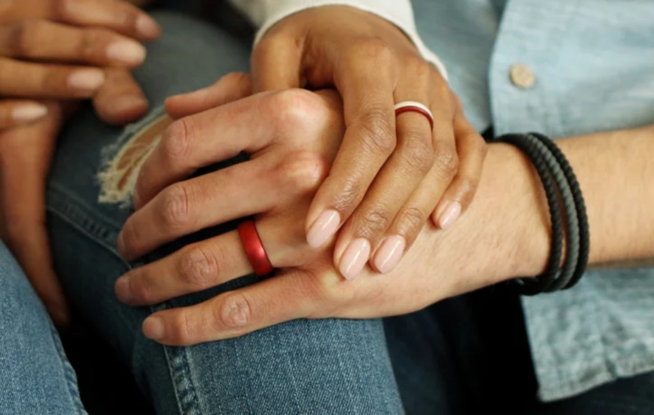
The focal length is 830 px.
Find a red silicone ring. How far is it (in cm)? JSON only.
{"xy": [254, 248], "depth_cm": 31.3}
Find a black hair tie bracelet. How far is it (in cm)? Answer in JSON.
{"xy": [557, 206], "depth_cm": 34.1}
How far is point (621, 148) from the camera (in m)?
0.361
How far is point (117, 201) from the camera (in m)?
0.358
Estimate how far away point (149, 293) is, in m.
0.326
